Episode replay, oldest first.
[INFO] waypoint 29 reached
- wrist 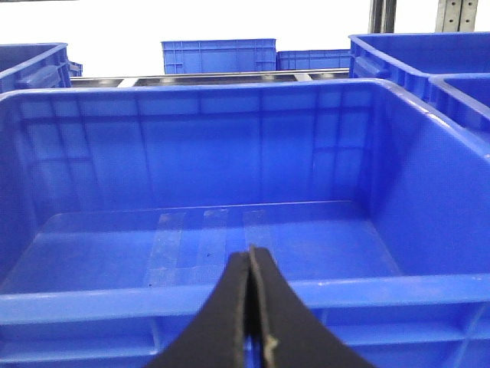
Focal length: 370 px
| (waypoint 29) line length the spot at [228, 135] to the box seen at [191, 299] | 12 in |
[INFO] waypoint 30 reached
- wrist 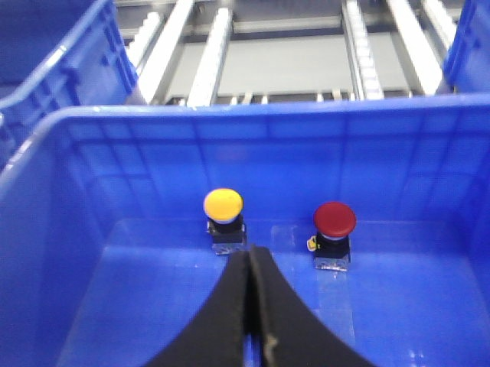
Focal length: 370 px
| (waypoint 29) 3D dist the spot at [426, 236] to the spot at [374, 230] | 4 in |
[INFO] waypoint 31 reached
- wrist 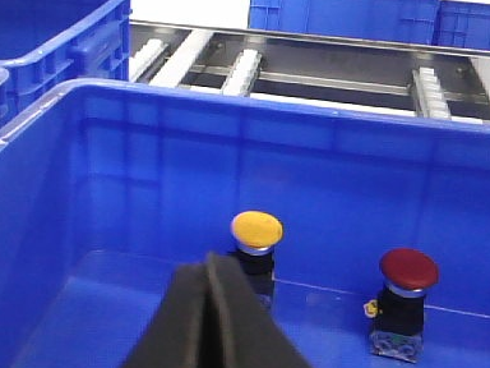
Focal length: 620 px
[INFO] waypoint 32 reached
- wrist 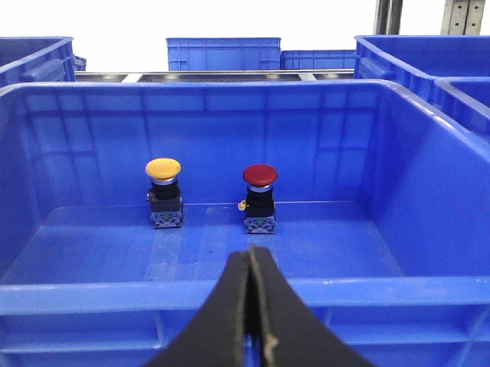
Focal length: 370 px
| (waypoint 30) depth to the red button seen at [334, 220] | 13 in |
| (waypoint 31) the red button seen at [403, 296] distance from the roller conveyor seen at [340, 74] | 27 in |
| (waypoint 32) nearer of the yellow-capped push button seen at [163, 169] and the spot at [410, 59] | the yellow-capped push button seen at [163, 169] |
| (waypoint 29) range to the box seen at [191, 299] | 6 in |
